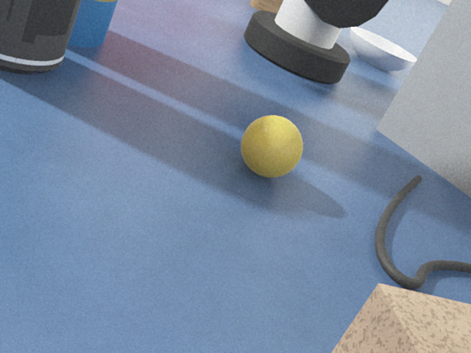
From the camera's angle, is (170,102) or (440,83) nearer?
(170,102)

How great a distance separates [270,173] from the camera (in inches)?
15.85

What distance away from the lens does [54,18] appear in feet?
1.251

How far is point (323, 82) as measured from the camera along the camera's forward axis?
70.7cm

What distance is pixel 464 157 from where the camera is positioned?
0.579 m

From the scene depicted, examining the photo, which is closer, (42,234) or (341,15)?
(42,234)

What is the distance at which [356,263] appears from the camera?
1.207ft

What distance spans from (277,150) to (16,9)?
0.184 metres

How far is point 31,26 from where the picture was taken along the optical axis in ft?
1.228

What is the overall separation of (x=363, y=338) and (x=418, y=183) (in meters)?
0.309

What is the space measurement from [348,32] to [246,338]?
0.942m

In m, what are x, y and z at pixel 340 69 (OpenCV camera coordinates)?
(0.124, -0.127, 0.710)

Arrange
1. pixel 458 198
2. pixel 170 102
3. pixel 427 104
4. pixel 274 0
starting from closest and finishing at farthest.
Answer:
pixel 170 102, pixel 458 198, pixel 427 104, pixel 274 0

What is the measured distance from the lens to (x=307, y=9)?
685 mm

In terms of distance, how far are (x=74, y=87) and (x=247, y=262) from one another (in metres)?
0.186

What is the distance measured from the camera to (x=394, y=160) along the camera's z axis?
0.575m

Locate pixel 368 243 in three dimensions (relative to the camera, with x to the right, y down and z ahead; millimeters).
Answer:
(88, 45, 398)
